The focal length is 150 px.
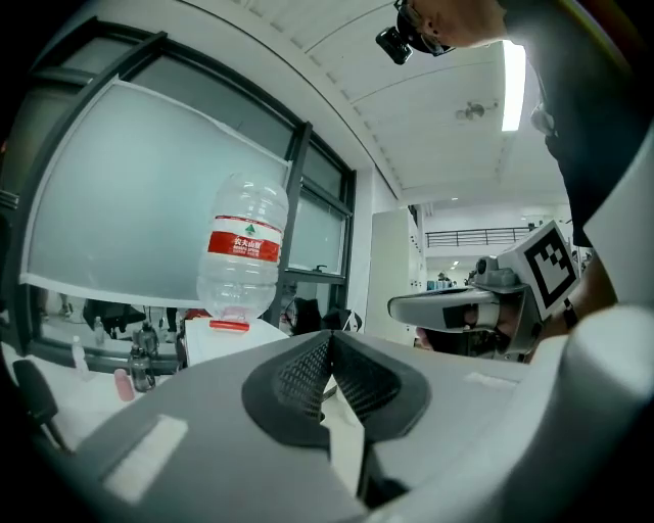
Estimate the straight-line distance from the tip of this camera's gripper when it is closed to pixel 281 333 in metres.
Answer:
0.434

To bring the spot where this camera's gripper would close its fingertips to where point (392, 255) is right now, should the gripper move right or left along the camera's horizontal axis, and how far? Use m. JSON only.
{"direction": "right", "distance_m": 0.624}

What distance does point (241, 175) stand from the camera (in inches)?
14.58

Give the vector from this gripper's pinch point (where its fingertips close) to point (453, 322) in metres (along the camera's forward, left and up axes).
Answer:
(0.002, -0.104, -0.004)

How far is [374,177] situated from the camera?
5.917 feet

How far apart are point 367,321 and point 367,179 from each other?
1.702 m

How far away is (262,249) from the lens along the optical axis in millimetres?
379

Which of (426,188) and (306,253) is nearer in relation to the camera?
(306,253)

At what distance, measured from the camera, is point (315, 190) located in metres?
1.327

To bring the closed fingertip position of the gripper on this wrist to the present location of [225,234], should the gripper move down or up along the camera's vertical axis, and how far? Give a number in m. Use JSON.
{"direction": "up", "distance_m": 0.113}

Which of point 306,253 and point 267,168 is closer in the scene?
point 267,168

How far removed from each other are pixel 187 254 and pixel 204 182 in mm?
441

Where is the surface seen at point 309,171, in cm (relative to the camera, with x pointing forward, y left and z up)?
(147.5, 21.4, 91.8)

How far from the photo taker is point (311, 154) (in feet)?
4.920

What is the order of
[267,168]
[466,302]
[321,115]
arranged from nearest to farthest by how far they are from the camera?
[466,302], [267,168], [321,115]

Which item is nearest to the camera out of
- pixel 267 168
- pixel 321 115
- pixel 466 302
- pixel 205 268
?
pixel 466 302

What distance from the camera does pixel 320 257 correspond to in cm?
151.3

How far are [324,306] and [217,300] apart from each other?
1.501m

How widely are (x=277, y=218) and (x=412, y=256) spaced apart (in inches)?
57.12

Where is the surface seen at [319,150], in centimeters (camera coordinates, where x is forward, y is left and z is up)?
(156.7, 11.9, 125.4)

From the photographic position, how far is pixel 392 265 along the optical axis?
4.799 ft

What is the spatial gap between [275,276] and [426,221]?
7538 mm

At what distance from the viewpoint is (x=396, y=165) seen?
2064mm

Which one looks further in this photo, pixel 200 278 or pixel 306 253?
pixel 306 253

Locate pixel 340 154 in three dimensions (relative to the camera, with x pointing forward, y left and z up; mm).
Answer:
(1674, -136, 1276)

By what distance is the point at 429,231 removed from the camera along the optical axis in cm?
609.5

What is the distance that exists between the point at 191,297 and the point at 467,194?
11.752 ft
